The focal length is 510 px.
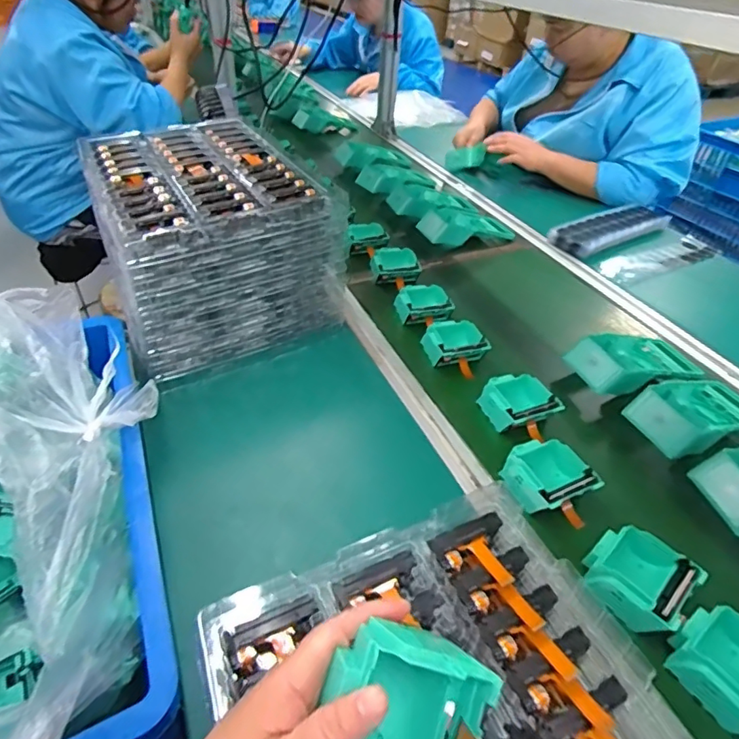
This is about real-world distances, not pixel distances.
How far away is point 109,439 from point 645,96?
1.258 metres

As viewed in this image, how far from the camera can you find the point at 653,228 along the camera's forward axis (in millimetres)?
1053

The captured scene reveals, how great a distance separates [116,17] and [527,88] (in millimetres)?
1129

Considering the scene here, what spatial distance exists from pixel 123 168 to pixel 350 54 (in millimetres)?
1906

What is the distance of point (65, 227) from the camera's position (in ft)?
4.487

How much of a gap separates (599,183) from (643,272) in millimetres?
319

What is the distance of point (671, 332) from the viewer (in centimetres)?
82.9

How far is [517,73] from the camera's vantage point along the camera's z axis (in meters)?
1.363

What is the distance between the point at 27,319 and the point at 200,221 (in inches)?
9.10

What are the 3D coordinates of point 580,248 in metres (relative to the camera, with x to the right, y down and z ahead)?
(0.410, -0.239, 0.968)

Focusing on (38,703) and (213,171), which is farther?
(213,171)

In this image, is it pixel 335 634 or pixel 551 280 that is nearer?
pixel 335 634

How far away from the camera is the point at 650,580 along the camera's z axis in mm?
497

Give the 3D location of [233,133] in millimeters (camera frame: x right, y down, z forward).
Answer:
(-226, -395, 804)

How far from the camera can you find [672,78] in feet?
3.533

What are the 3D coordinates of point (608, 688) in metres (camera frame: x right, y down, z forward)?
(0.160, 0.209, 0.364)

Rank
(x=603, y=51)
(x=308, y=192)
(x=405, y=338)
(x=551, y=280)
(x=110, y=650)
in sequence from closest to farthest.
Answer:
1. (x=110, y=650)
2. (x=308, y=192)
3. (x=405, y=338)
4. (x=551, y=280)
5. (x=603, y=51)

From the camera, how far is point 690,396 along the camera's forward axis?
0.682 meters

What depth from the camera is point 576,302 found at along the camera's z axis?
891 millimetres

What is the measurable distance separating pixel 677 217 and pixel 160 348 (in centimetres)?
183.8

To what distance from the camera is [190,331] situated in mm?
625

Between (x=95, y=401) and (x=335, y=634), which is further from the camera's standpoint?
(x=95, y=401)

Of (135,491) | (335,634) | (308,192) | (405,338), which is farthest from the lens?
(405,338)
